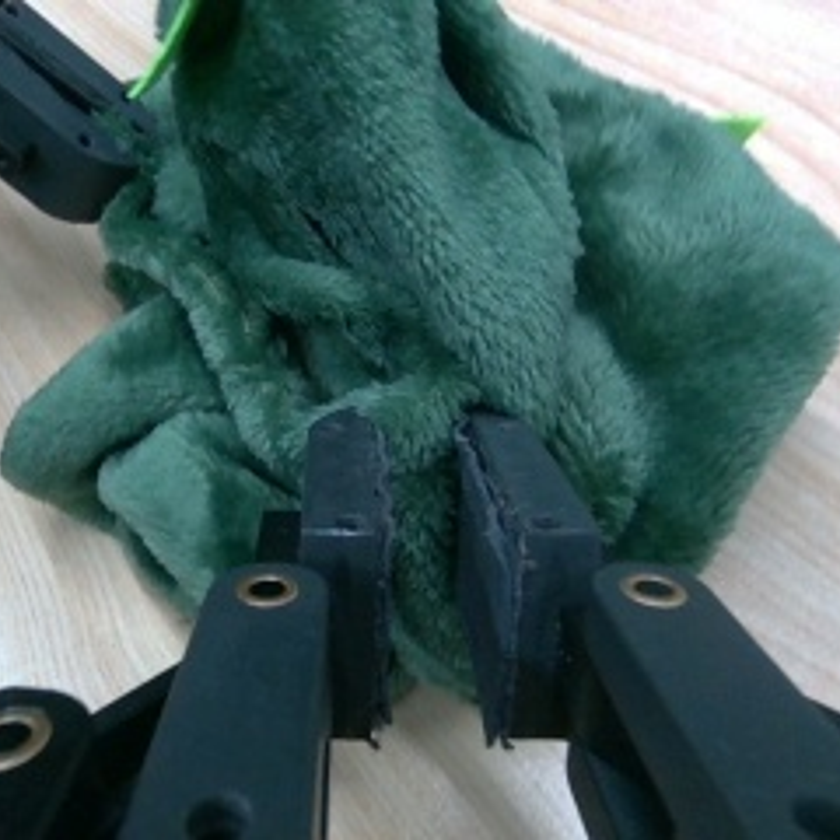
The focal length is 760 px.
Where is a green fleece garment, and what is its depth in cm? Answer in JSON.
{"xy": [435, 229], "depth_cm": 9.2}
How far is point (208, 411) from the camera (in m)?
0.12
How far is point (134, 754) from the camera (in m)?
0.06
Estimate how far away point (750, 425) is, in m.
0.11
